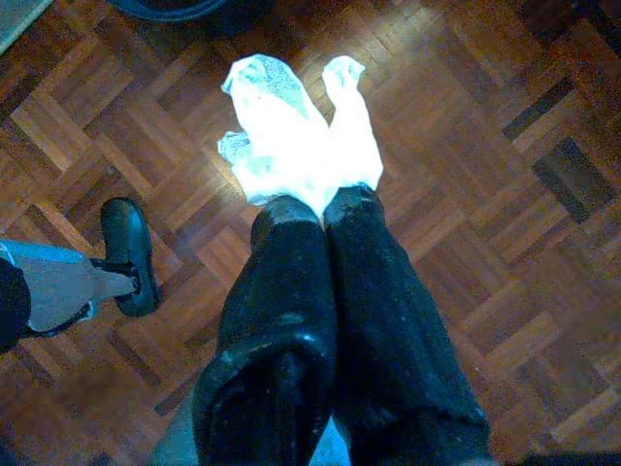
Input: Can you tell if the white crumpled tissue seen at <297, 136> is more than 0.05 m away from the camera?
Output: yes
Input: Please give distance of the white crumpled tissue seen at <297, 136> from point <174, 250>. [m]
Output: 0.612 m
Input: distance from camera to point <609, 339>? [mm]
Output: 646 mm
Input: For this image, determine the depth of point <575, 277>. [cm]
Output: 63.8 cm
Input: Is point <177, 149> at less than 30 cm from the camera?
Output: no
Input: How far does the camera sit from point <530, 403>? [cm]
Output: 66.6 cm
